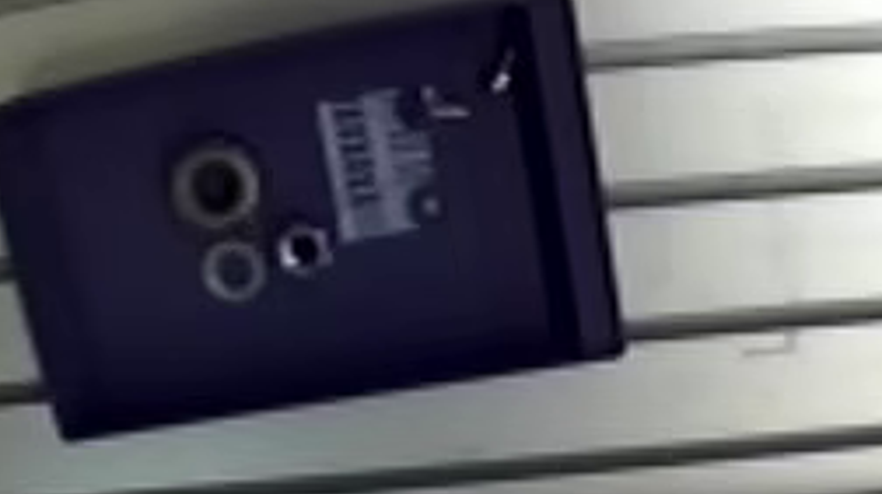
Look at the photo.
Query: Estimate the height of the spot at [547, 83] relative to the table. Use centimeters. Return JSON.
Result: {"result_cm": 2.7}
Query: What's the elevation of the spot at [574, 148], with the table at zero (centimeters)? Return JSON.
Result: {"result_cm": 2.8}
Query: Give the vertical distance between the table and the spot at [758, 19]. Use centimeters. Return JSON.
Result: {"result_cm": 0.0}
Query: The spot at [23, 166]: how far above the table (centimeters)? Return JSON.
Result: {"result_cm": 1.7}
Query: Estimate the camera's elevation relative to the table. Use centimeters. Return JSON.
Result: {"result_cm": 46.5}
